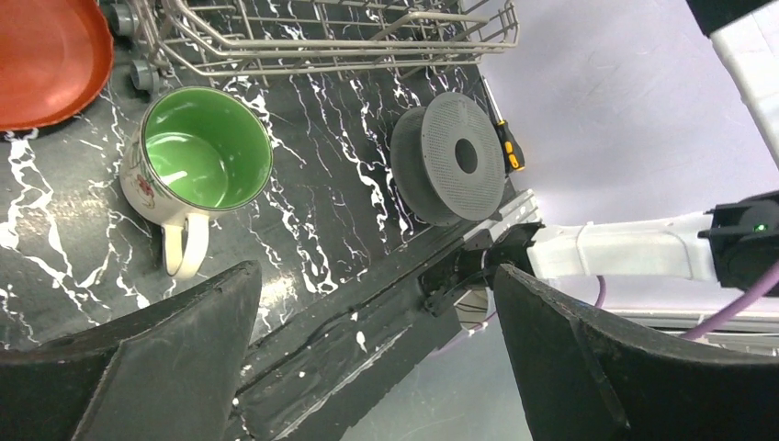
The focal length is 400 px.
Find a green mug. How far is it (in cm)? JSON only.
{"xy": [196, 165], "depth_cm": 39.6}
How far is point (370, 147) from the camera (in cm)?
56.7
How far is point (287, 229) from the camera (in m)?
0.46
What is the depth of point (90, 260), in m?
0.34
